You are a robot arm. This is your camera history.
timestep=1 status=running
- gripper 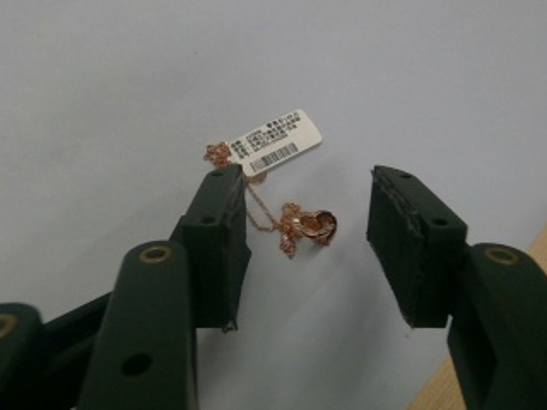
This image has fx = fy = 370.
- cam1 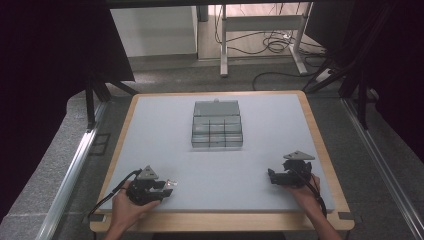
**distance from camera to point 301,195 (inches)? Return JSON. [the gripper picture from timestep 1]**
{"answer_in": 4.8}

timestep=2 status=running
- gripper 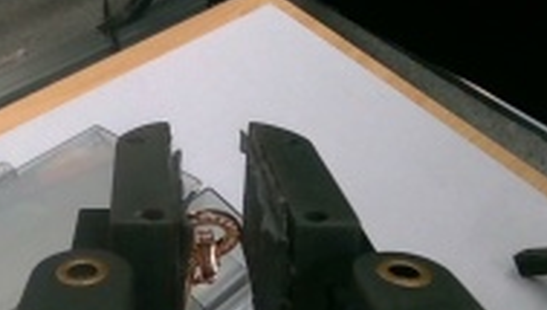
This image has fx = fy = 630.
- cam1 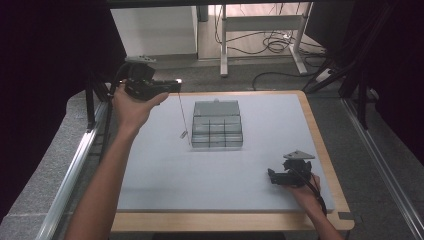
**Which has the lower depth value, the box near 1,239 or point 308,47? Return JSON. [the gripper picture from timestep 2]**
{"answer": "box near 1,239"}

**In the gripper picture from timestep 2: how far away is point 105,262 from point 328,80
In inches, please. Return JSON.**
{"answer_in": 22.6}

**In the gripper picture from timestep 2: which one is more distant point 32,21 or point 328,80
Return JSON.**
{"answer": "point 32,21"}

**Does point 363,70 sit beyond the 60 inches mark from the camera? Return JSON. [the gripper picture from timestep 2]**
{"answer": false}

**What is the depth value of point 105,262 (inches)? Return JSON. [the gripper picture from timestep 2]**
{"answer_in": 2.9}

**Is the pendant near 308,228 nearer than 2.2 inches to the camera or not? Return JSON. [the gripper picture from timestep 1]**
{"answer": false}

